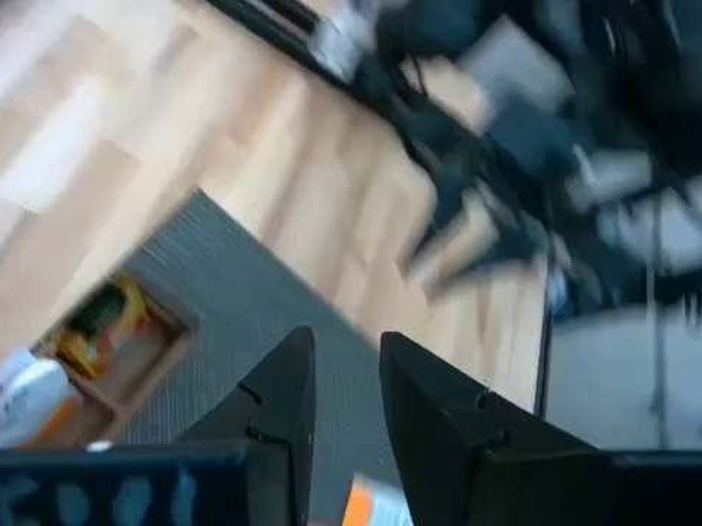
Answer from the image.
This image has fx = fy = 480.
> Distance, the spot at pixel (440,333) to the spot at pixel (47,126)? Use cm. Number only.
46.4
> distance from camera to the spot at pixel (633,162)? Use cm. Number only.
32.0
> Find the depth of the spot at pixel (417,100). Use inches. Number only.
25.7
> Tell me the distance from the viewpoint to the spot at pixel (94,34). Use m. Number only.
0.458
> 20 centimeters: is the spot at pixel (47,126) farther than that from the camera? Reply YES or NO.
YES
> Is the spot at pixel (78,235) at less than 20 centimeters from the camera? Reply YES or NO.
NO
